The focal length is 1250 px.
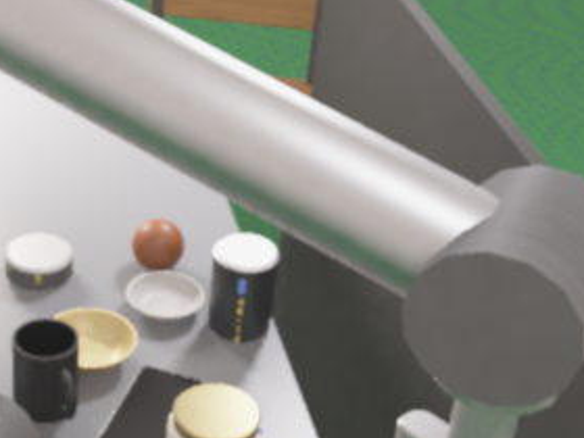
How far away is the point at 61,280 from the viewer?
1.513m

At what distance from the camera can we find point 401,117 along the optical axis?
1.805 m

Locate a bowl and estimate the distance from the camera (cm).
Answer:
(101, 338), 143.6 cm

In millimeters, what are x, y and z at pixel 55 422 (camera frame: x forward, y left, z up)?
(1312, 251, -218)

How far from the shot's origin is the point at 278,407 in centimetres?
137.9

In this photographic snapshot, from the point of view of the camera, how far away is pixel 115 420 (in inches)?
51.80

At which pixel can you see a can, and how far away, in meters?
(38, 261), 1.502 meters

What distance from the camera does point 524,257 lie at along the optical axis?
71.3 centimetres

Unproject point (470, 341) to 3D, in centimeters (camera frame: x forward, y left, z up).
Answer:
(74.6, -10.2, -7.1)

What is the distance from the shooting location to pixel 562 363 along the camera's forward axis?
72.9cm

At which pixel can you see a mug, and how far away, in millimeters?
(46, 376), 1275 millimeters

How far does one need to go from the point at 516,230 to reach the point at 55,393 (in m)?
0.689

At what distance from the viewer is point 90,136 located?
1.851m

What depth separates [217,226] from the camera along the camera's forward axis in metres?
1.678
